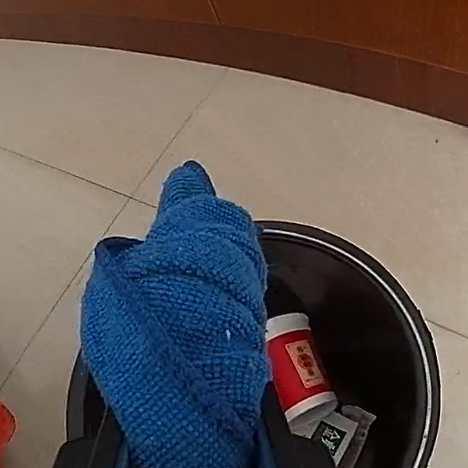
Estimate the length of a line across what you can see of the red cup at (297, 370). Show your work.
Actual span ~ 9.0 cm
Edges: (278, 316), (315, 420)
Apparent span = sqrt((315 - 278)**2 + (420 - 316)**2) = 110 px
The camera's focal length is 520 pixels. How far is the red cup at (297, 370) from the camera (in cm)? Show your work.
Distance = focal length * actual span / apparent span = 520 * 9.0 / 110 = 42.5 cm
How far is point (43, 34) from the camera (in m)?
1.037
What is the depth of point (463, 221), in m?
0.546
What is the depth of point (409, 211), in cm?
57.9
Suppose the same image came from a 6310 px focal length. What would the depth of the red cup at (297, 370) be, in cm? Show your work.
Distance = focal length * actual span / apparent span = 6310 * 9.0 / 110 = 516.3 cm
